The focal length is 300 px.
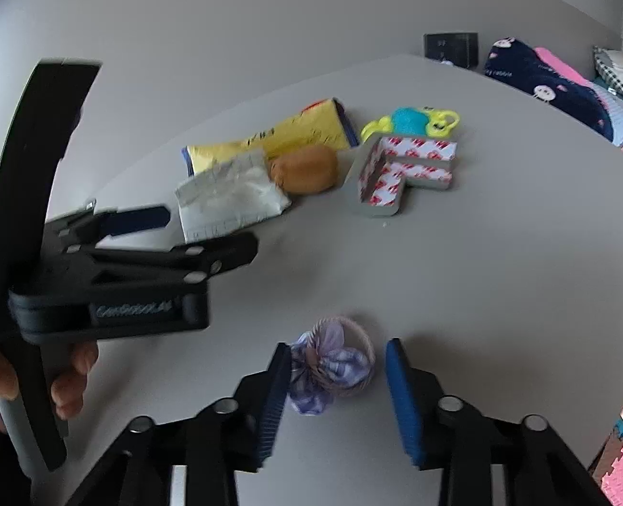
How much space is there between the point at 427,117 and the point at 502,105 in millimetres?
159

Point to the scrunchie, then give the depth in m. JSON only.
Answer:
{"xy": [332, 365], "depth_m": 0.112}

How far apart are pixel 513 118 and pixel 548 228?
171 millimetres

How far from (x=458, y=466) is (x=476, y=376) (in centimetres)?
7.3

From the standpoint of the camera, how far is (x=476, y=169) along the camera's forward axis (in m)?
0.192

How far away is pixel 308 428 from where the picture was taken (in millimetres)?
111

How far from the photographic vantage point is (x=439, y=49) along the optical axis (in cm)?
44.0

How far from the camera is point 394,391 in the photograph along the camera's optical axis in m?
0.093

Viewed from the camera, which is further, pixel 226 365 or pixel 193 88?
pixel 193 88

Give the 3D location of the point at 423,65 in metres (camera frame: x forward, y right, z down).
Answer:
(0.375, 0.169, -0.306)

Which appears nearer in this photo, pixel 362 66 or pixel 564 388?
pixel 564 388

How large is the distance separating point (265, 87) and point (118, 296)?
0.388 m

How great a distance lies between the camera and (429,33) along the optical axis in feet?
1.355

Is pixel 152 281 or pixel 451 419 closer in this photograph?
pixel 451 419

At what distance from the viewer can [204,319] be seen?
0.318 feet

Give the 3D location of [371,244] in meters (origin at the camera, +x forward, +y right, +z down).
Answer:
(0.166, 0.034, -0.005)

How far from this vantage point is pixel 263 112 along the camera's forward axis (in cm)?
33.3

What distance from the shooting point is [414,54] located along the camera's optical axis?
438 millimetres
